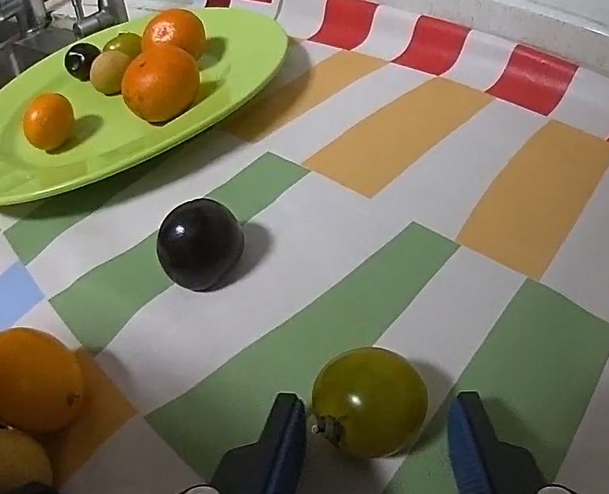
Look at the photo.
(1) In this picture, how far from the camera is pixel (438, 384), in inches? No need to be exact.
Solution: Maybe 5 inches.
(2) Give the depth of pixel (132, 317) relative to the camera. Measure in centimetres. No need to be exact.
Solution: 16 centimetres from the camera.
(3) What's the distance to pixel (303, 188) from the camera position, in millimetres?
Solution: Around 197 millimetres.
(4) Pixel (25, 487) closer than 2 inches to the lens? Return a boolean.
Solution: False
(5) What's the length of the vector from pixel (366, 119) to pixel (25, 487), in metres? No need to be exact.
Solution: I'd say 0.20 metres.
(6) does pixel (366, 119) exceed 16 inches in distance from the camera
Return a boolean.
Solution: False
